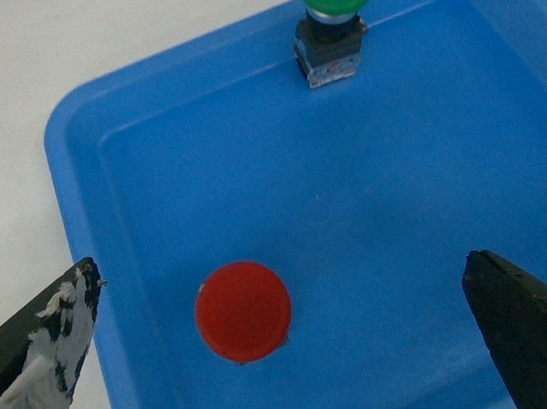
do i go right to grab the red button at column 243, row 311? no
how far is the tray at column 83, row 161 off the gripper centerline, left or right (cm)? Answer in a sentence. The lateral move that lines the hand up with the tray at column 83, row 161 is 10.8 cm to the left.
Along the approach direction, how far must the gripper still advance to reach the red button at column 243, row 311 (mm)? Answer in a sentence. The forward offset of the red button at column 243, row 311 from the gripper's fingertips along the approach axis is 47 mm.
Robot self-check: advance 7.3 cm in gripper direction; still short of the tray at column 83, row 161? yes
